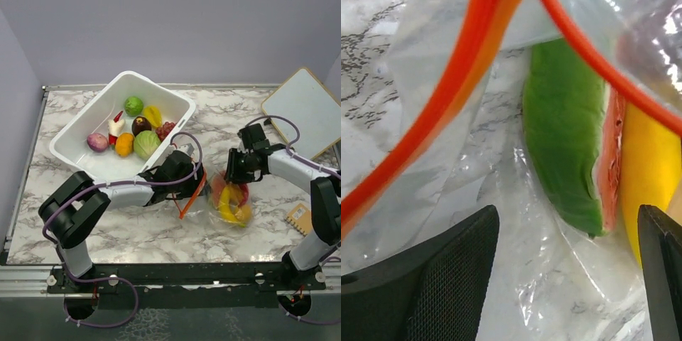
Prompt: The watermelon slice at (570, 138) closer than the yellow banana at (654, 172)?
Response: yes

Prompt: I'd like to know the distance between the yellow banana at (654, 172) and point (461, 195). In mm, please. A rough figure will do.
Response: Just about 102 millimeters.

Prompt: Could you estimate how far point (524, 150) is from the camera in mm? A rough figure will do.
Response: I'd estimate 180 millimeters.

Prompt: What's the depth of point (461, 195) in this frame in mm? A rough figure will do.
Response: Around 170 millimeters.

